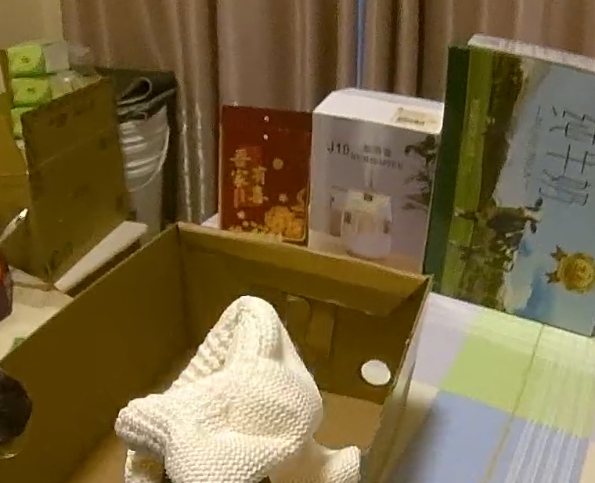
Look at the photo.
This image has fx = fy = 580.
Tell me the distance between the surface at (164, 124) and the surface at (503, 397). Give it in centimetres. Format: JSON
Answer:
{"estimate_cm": 133.2}
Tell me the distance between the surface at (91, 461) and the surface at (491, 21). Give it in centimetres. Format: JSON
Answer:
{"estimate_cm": 132.8}
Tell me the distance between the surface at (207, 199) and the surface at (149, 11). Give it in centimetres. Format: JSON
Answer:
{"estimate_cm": 62.6}
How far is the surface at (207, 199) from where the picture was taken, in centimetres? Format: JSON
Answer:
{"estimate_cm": 179.1}
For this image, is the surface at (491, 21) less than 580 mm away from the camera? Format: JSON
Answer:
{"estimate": false}
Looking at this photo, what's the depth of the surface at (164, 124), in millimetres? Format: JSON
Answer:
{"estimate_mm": 1607}
